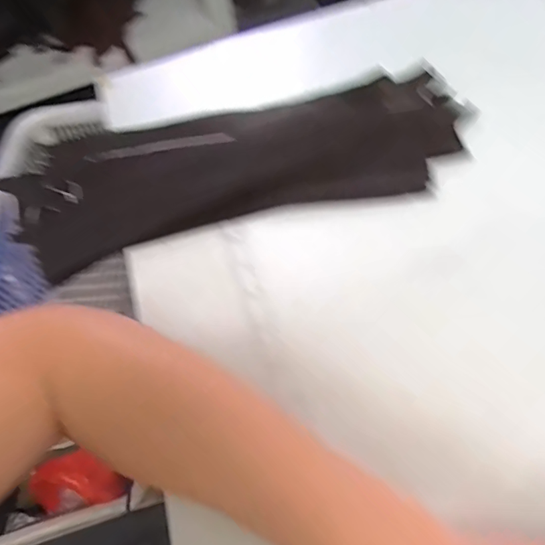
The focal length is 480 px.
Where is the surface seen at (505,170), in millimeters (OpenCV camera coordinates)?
(173, -76, 354)

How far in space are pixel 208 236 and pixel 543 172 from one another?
0.252m

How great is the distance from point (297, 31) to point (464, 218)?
0.282m

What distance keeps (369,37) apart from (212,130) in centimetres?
23.0

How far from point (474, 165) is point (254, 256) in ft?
0.588

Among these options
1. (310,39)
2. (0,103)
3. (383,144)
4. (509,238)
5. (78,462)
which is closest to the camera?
(509,238)

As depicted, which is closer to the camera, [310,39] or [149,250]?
[149,250]

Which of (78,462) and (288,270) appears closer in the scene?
(288,270)

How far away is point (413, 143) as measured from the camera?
361 millimetres

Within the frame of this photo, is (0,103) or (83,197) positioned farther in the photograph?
(0,103)

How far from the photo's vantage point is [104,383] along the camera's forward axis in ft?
0.797

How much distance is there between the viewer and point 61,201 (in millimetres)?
371

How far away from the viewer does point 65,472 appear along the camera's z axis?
767mm

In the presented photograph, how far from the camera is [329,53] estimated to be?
496 mm

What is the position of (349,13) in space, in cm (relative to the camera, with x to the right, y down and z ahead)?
(8.0, -26.8, 49.4)

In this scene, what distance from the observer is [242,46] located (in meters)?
0.483

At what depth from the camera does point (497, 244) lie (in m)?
0.320

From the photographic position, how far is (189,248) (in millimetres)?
341

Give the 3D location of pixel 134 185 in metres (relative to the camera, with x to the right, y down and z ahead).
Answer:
(-0.105, -0.067, 0.365)

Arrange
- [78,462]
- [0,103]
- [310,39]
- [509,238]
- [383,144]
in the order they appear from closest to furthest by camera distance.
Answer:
[509,238] → [383,144] → [310,39] → [78,462] → [0,103]

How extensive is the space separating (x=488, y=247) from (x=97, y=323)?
0.819ft

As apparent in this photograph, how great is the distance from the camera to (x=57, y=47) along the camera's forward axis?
1.599m

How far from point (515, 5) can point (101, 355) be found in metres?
0.510
